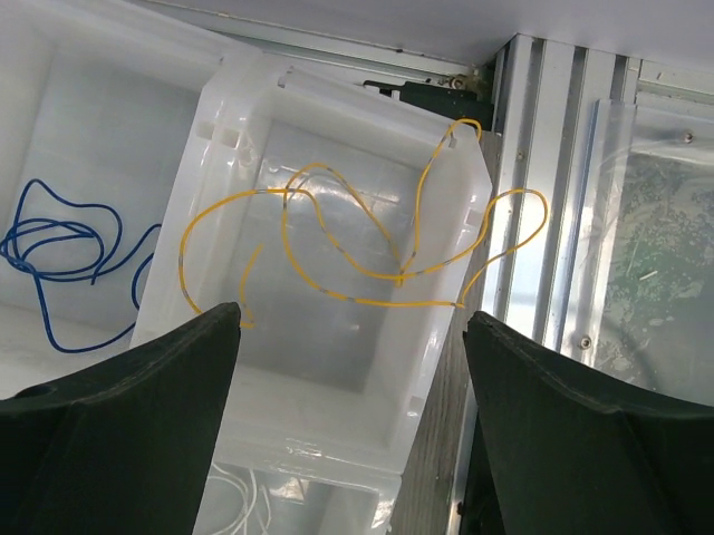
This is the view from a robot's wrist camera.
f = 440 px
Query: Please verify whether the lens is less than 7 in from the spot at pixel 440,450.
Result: no
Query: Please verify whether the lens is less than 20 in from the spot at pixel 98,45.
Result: yes
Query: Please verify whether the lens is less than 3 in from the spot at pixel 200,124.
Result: no
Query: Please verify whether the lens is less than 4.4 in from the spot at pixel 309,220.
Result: no
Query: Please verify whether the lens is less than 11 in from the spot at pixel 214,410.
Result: yes
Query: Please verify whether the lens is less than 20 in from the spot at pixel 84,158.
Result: yes
